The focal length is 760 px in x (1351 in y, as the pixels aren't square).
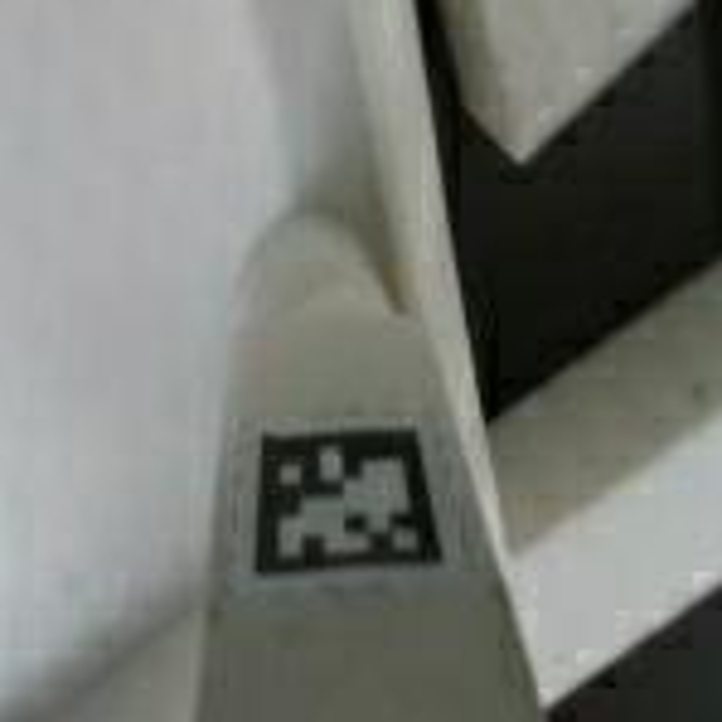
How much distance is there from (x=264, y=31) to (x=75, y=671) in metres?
0.07

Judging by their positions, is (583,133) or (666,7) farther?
(583,133)

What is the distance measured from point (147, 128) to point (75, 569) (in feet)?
0.15

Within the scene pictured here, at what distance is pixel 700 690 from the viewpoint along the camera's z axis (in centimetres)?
18.9

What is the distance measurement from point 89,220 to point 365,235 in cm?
5.2

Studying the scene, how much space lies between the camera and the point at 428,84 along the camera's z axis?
0.490 feet

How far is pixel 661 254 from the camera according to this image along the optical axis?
16.5cm

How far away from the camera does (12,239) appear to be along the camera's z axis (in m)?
0.14

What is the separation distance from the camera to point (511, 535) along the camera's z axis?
14.3cm

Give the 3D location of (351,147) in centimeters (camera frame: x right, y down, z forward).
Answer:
(-0.2, -2.3, 14.7)

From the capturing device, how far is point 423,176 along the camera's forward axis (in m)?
0.13

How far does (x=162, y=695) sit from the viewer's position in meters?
0.13

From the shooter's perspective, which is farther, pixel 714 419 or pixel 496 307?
pixel 496 307

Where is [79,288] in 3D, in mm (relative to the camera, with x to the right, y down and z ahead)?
(-52, -8, 140)

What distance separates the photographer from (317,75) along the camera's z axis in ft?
0.47

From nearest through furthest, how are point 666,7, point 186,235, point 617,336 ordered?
point 666,7 < point 186,235 < point 617,336

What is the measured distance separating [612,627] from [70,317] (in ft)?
0.35

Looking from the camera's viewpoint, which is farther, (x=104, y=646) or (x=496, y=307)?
(x=496, y=307)

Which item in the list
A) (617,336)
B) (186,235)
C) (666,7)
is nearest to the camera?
(666,7)

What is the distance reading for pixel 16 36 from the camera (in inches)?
5.20

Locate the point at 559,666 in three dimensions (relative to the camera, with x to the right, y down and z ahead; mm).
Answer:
(37, 32, 144)

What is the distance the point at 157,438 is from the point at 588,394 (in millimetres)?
86

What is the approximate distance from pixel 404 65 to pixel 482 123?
1.6 cm
